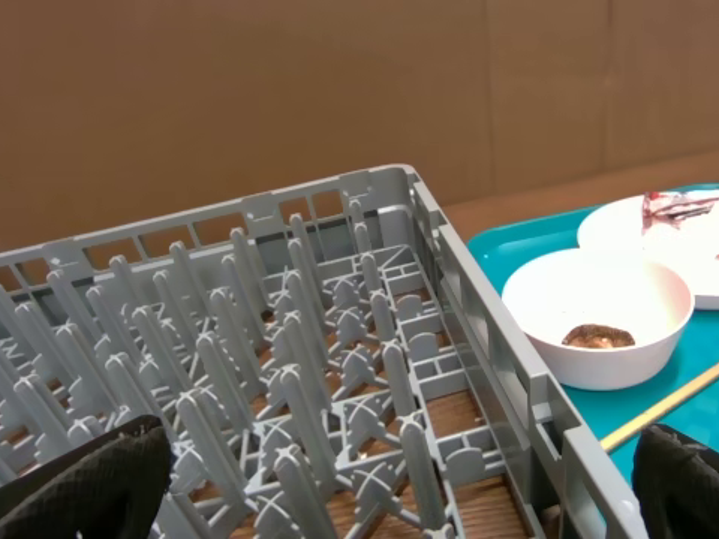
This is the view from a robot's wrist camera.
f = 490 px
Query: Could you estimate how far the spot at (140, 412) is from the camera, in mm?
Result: 351
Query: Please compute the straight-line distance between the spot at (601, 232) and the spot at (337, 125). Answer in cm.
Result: 31.1
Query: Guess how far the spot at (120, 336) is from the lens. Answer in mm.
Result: 426
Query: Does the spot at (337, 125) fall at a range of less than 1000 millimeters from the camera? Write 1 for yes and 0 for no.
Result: 1
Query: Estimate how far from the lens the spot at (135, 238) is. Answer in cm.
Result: 48.3
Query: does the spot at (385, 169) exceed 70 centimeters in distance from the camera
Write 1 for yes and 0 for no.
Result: 0
